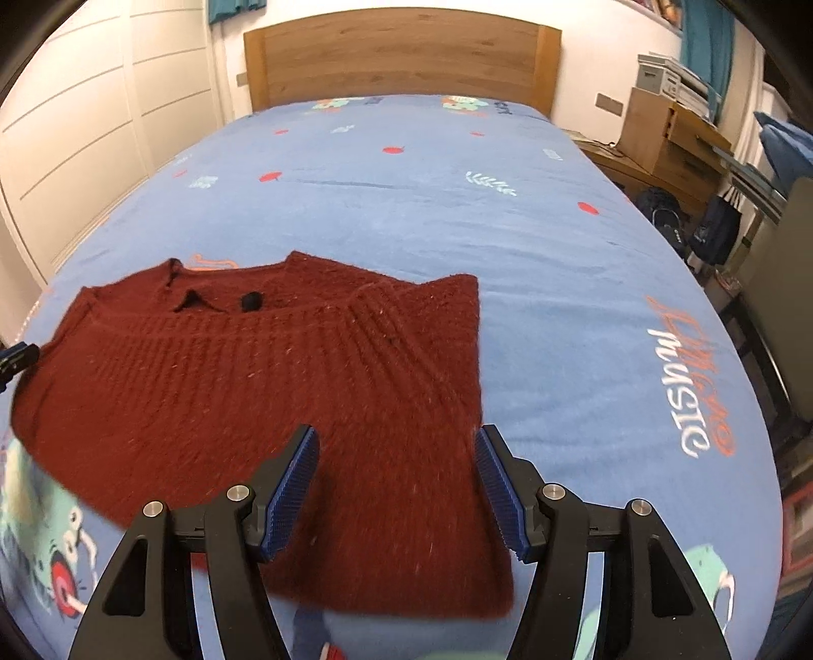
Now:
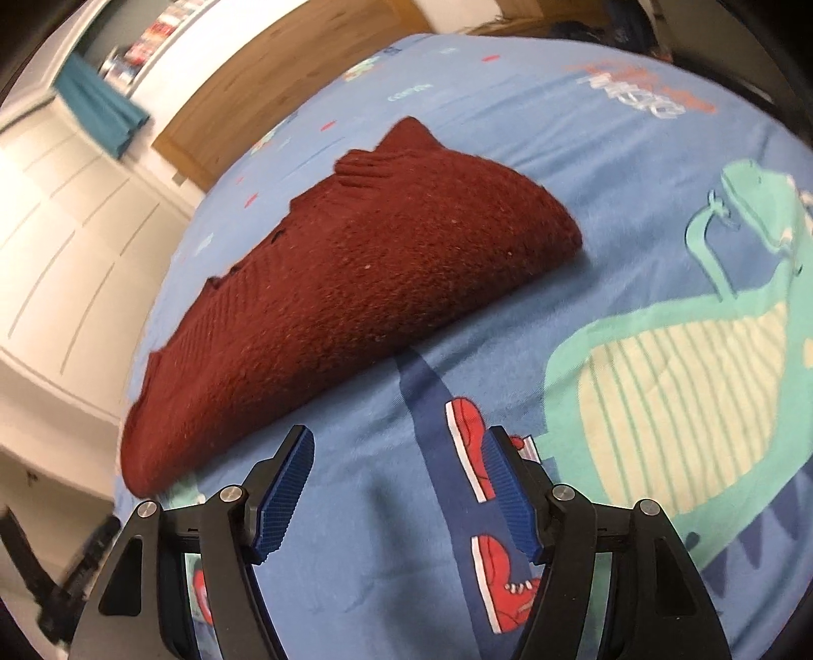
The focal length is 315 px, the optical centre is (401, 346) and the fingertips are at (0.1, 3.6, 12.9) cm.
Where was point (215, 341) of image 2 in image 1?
[132, 407]
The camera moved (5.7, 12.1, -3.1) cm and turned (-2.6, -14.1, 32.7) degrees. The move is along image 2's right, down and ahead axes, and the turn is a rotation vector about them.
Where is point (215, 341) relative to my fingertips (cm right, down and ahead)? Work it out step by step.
Same point in image 1: (132, 407)
Lens distortion: too large to triangulate
Depth ≈ 23.6 cm
Right of the camera ≈ -15.9 cm
Down from the camera ≈ -0.4 cm
Offset = (right, down, depth) - fingertips = (-15.9, -0.4, 23.6) - (0.1, 3.6, 12.9) = (-16.0, -4.0, 10.7) cm
Between the fingers? no
